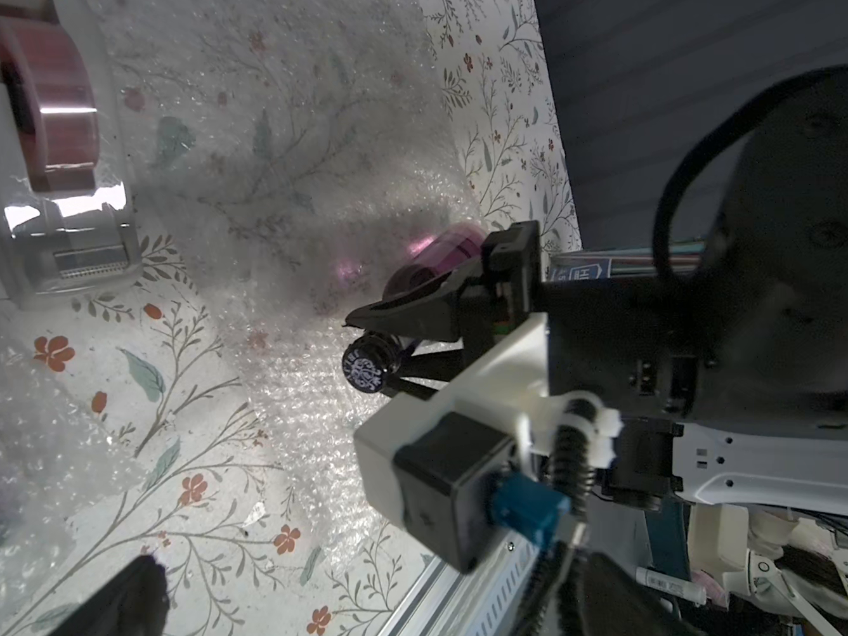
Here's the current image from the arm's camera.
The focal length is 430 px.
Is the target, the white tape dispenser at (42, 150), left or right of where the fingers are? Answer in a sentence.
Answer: The white tape dispenser at (42, 150) lies to the gripper's left.
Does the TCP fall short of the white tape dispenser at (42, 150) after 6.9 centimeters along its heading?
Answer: Yes.
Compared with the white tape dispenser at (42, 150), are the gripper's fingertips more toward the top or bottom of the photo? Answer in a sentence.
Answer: The gripper's fingertips are nearer the bottom of the photo than the white tape dispenser at (42, 150).
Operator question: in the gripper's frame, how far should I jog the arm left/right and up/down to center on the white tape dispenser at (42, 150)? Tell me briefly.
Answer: Go 12.0 centimeters to the left and 7.3 centimeters up.
